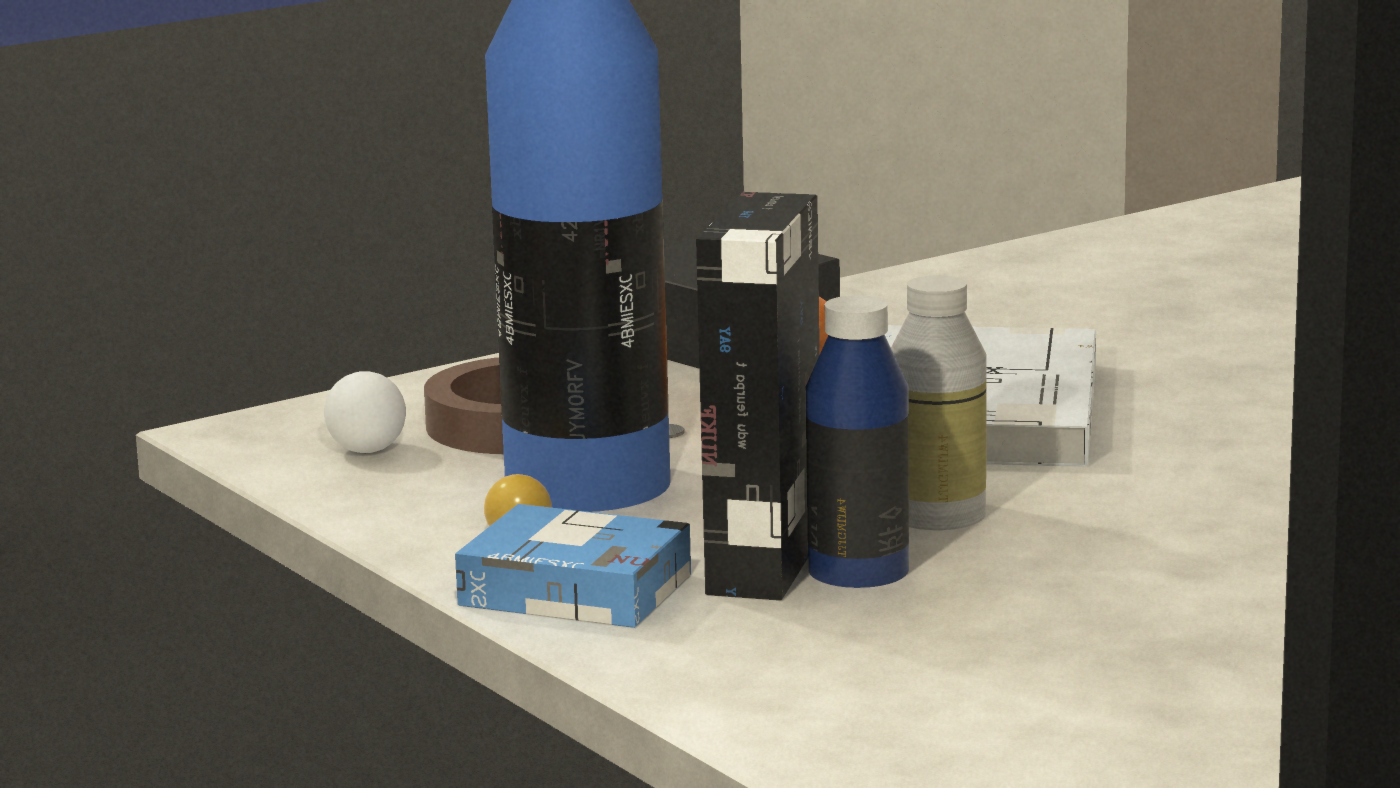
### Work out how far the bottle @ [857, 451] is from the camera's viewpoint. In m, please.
1.45 m

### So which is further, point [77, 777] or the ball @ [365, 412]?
point [77, 777]

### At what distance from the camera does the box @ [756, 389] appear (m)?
1.43 m

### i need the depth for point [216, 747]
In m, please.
2.89 m

